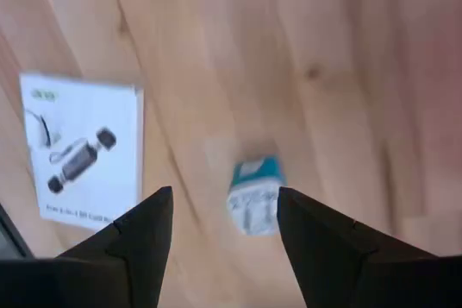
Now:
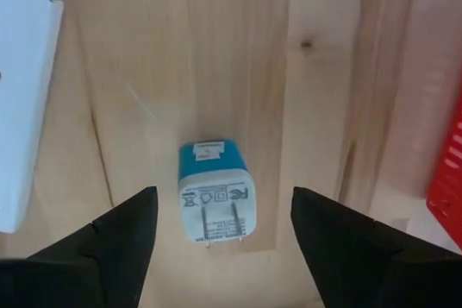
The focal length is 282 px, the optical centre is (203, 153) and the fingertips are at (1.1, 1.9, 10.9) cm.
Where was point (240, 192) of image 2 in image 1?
[269, 194]
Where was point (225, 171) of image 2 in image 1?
[257, 179]
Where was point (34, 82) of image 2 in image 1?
[134, 140]
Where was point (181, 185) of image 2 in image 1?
[229, 193]
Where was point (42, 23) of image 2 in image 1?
[133, 107]
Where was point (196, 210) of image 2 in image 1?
[241, 211]
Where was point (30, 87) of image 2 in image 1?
[132, 144]
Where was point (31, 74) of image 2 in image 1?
[132, 136]
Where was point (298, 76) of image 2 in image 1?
[312, 99]
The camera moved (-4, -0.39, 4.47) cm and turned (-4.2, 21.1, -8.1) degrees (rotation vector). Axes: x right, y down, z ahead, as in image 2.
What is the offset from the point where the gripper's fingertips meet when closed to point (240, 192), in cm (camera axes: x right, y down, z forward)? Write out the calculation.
Same point in image 1: (269, 194)
Lens distortion: small
Corrected for the turn = (269, 194) rotated by (4.2, -21.1, 8.1) degrees = (159, 174)
Disparity in x = 159 - 240 = -81 px
Pixels from centre = 159 - 203 = -44 px
Depth = (focal length * move right - pixels from centre * move ahead) / disparity = (282 * (-4) - (-44) * 4.47) / (-81) = (-1128 - (-196.68)) / (-81) = -931.32 / (-81) = 11.5 cm
Right of the camera = (x - centre x) * depth / focal length = (240 - 203) * 11.5 / 282 = 1.5 cm
Down from the camera = (y - centre y) * depth / focal length = (192 - 153) * 11.5 / 282 = 1.6 cm
Offset = (right, down, depth) - fingertips = (1.5, 1.6, 11.5) - (1.1, 1.9, 10.9) = (0.4, -0.3, 0.6) cm
Between the fingers? maybe
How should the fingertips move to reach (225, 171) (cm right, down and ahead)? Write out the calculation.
Same point in image 1: (257, 179)
Lens distortion: small
Corrected for the turn = (257, 179) rotated by (4.2, -21.1, 8.1) degrees = (150, 158)
Disparity in x = 150 - 225 = -75 px
Pixels from centre = 150 - 203 = -53 px
Depth = (focal length * move right - pixels from centre * move ahead) / disparity = (282 * (-4) - (-53) * 4.47) / (-75) = (-1128 - (-236.91)) / (-75) = -891.09 / (-75) = 11.9 cm
Right of the camera = (x - centre x) * depth / focal length = (225 - 203) * 11.9 / 282 = 0.9 cm
Down from the camera = (y - centre y) * depth / focal length = (171 - 153) * 11.9 / 282 = 0.8 cm
Offset = (right, down, depth) - fingertips = (0.9, 0.8, 11.9) - (1.1, 1.9, 10.9) = (-0.2, -1.1, 1.0) cm
Between the fingers? maybe
